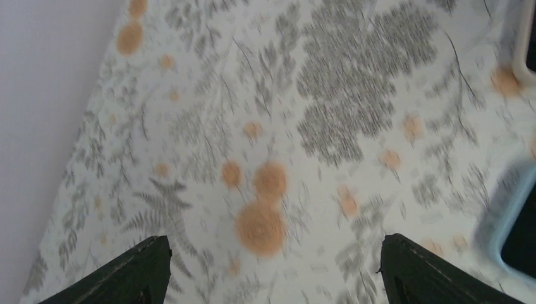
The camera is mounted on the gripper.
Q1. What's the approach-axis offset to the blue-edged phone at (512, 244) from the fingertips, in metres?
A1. Approx. 0.057 m.

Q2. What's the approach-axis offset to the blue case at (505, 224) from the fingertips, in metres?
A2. Approx. 0.065 m.

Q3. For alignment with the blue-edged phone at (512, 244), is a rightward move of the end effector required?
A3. Yes.

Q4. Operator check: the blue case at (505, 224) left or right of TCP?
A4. Right.

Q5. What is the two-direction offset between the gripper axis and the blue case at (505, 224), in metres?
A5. 0.145 m right, 0.042 m down.

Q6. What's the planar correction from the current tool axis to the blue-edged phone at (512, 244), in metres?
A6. 0.148 m right, 0.051 m down.

